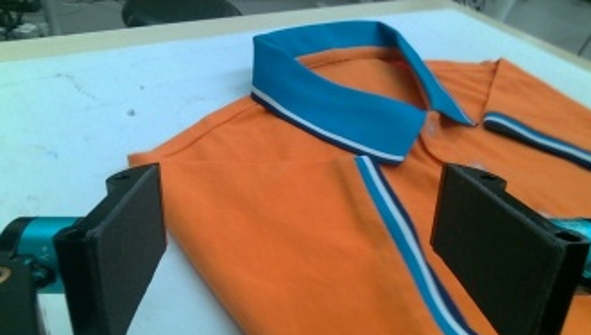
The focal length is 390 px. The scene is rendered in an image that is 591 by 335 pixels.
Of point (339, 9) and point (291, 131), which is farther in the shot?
point (339, 9)

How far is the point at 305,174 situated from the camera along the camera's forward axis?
0.238 metres

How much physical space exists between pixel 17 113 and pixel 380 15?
0.426 metres

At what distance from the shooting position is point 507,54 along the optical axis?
1.609 feet

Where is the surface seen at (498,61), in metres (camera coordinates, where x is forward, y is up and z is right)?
(0.422, 0.109, 0.209)

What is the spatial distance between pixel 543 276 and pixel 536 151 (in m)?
0.285

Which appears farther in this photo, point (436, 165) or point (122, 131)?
point (436, 165)

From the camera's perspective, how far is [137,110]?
0.255m

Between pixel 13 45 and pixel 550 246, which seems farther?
pixel 13 45

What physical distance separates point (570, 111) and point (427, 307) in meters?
0.294

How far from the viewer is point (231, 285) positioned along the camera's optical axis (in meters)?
0.169

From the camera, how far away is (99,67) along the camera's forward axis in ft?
0.937

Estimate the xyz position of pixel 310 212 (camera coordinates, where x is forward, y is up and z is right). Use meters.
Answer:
(0.215, -0.025, 0.008)

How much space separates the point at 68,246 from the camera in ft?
0.204

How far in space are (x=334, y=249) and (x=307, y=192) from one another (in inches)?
1.61

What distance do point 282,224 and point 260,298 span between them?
4.6 cm

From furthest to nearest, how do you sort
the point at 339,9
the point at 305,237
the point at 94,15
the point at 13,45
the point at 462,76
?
the point at 94,15 → the point at 339,9 → the point at 462,76 → the point at 13,45 → the point at 305,237

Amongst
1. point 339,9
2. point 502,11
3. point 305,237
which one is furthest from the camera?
point 502,11

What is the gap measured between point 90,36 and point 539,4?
11.135ft

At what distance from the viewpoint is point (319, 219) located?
0.213 metres

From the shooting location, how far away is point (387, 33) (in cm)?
38.0

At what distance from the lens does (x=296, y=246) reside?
19.5cm

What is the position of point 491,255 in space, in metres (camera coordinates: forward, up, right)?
(0.085, -0.019, 0.042)
